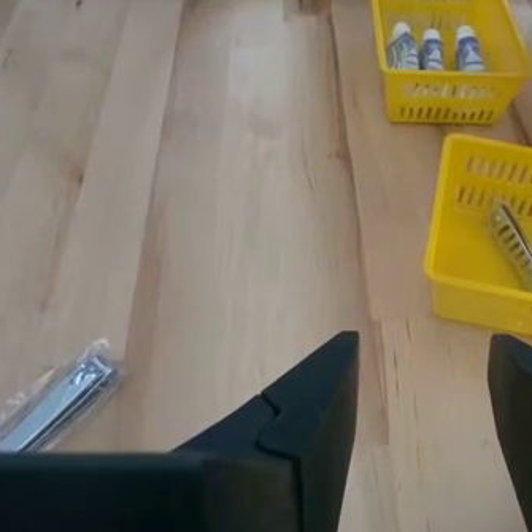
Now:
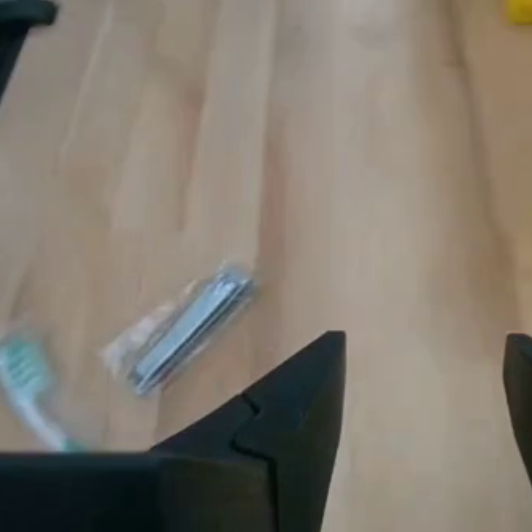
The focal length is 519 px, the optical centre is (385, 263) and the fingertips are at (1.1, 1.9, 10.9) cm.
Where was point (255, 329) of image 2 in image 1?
[118, 421]
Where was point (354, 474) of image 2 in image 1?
out of view
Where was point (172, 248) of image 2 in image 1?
[29, 338]
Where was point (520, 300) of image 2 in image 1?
[387, 387]
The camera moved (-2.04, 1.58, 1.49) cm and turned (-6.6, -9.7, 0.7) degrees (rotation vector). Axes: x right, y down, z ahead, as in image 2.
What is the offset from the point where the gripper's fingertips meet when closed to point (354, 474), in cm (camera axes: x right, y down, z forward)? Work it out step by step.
Match in image 1: out of view, so can't triangulate
Estimated depth ≈ 23.6 cm
Right of the camera = (x − centre x) × depth / focal length = (354 − 385) × 23.6 / 519 = -1.4 cm
Down from the camera = (y − centre y) × depth / focal length = (474 − 263) × 23.6 / 519 = 9.6 cm
From the fingertips = (right, down, depth) − fingertips = (-1.4, 9.6, 23.6) − (1.1, 1.9, 10.9) = (-2.5, 7.7, 12.7) cm
Between the fingers? no
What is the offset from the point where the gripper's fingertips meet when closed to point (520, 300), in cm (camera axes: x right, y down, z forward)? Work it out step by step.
Match in image 1: (387, 387)
Lens distortion: small
Corrected for the turn = (387, 387) rotated by (6.6, 9.7, -0.7) degrees = (476, 326)
Parallax in x = 476 − 520 = -44 px
Pixels from centre = 476 − 385 = 91 px
Depth = (focal length × move right − pixels from centre × move ahead) / parallax = (519 × (-2.04) − 91 × 1.49) / (-44) = (-1058.76 − 135.59) / (-44) = -1194.35 / (-44) = 27.1 cm
Right of the camera = (x − centre x) × depth / focal length = (520 − 385) × 27.1 / 519 = 7.0 cm
Down from the camera = (y − centre y) × depth / focal length = (300 − 263) × 27.1 / 519 = 1.9 cm
From the fingertips = (right, down, depth) − fingertips = (7.0, 1.9, 27.1) − (1.1, 1.9, 10.9) = (5.9, 0.0, 16.2) cm
Between the fingers? no
